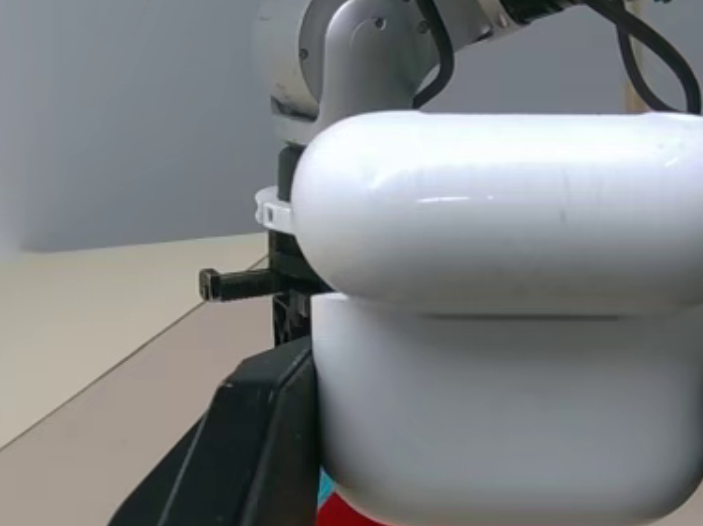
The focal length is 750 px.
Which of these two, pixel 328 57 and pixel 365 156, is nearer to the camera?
pixel 365 156

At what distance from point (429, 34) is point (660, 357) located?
0.753 feet

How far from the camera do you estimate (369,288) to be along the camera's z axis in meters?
0.077

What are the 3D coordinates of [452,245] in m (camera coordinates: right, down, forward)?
(0.010, -0.002, 0.073)

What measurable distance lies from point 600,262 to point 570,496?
0.102 ft

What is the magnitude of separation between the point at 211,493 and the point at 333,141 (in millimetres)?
36

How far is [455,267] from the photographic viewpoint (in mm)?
74

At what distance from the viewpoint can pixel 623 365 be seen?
0.266 feet

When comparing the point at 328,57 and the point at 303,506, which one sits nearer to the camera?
the point at 303,506

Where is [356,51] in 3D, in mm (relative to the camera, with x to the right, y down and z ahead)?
(2, -75, 273)

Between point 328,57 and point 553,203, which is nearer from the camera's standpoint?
point 553,203

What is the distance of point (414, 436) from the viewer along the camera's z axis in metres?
0.086

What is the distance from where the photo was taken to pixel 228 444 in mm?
73

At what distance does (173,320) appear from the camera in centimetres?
58.0

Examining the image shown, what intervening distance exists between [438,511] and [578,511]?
0.055ft

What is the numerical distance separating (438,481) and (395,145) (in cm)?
4.0

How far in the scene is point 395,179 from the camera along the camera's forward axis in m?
0.073

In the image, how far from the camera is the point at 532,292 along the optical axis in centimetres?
7.5

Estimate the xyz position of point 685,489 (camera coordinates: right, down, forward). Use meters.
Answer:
(0.040, 0.027, 0.084)

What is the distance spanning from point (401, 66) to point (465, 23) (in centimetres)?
3.1

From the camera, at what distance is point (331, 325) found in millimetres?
88
